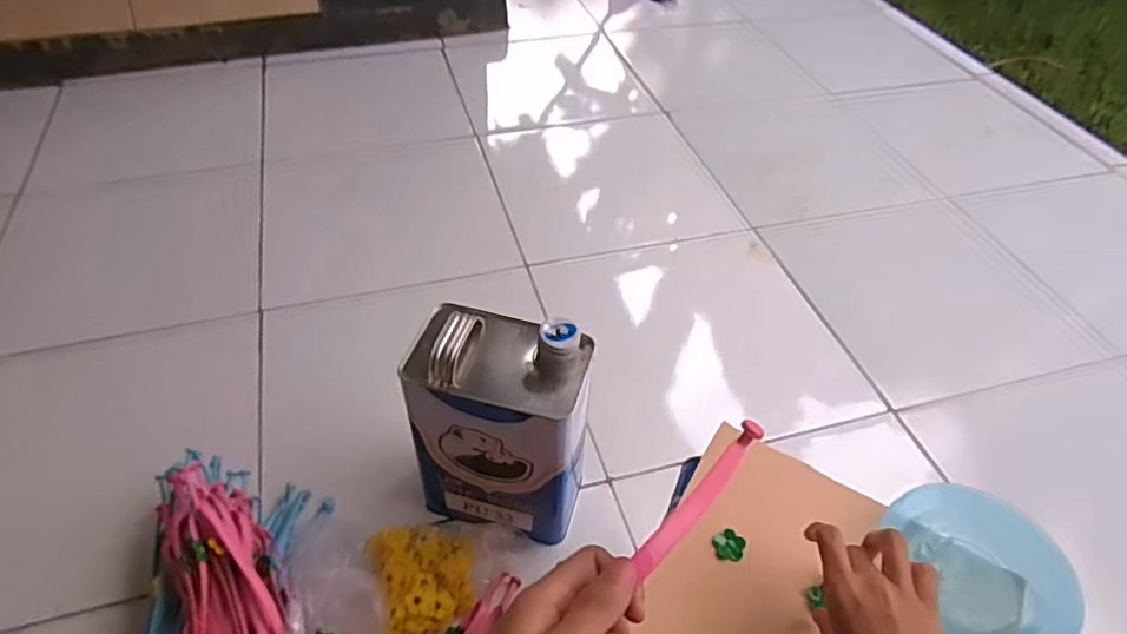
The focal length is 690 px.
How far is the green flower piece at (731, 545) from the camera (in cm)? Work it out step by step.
Opposite edges: (711, 545), (746, 545)
Real size ~ 2.6 cm
Size in the image = 746 - 711 = 35 px
Distance = focal length * real size / size in the image = 690 * 2.6 / 35 = 51.3 cm
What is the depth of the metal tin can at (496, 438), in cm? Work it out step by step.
Opposite edges: (496, 313), (496, 523)
Real size ~ 21.9 cm
Size in the image = 523 - 313 = 210 px
Distance = focal length * real size / size in the image = 690 * 21.9 / 210 = 72.0 cm
